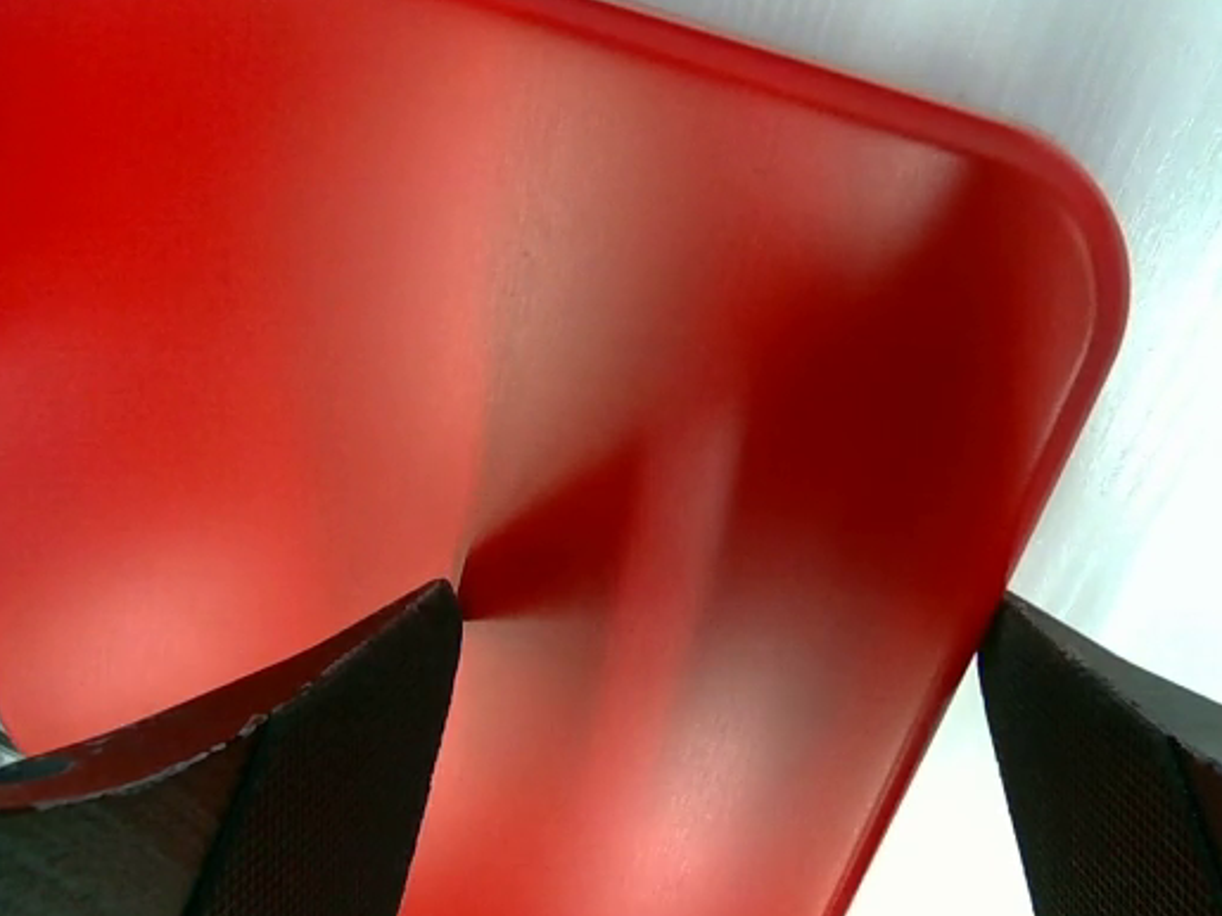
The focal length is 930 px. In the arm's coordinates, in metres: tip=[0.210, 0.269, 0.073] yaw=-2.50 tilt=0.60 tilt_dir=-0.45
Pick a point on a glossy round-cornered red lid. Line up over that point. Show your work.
Glossy round-cornered red lid: pixel (399, 264)
Spot straight below the gripper: (714, 606)
Offset right in the picture ≈ -0.046 m
Offset up in the picture ≈ 0.053 m
Picture right, in the arm's axes = (cos(yaw), sin(yaw)) = (cos(-2.50), sin(-2.50)) = (-0.801, -0.598)
Picture up, in the arm's axes = (-sin(yaw), cos(yaw)) = (0.598, -0.801)
Move = offset right × picture right + offset up × picture up = -0.046 × (-0.801, -0.598) + 0.053 × (0.598, -0.801) = (0.069, -0.015) m
Goal = tip + move = (0.210, 0.269) + (0.069, -0.015) = (0.279, 0.254) m
Distance to move = √(0.069² + (-0.015)²) = 0.071 m
Lined up to begin with (within 0.02 m)? 0.071 ≥ 0.02, so no
